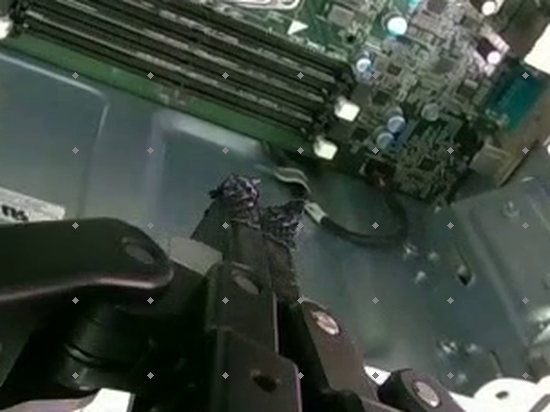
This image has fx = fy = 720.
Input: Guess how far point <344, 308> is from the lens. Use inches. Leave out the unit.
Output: 10.4
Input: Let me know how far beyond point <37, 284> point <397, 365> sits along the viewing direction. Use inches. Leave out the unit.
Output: 6.0
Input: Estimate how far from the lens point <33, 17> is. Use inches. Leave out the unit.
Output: 11.6
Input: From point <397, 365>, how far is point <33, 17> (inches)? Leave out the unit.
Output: 7.9
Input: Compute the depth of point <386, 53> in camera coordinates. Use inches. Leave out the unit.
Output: 12.7
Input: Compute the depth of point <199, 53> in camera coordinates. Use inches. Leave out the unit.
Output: 12.3
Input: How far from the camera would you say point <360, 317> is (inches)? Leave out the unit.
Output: 10.4
